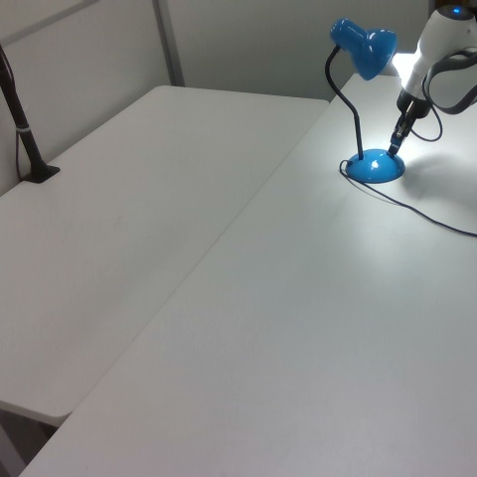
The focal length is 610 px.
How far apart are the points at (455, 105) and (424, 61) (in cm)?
14.4
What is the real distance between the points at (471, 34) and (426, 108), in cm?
19.0
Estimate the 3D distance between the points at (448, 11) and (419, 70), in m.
0.121
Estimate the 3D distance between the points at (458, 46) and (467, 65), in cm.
11.2
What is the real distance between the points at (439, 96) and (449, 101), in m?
0.020
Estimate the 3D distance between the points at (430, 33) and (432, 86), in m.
0.122
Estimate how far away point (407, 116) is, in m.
1.288
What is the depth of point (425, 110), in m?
1.279
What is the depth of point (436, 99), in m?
1.110
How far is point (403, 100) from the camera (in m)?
1.272
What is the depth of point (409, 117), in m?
1.288
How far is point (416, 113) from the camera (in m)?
1.279
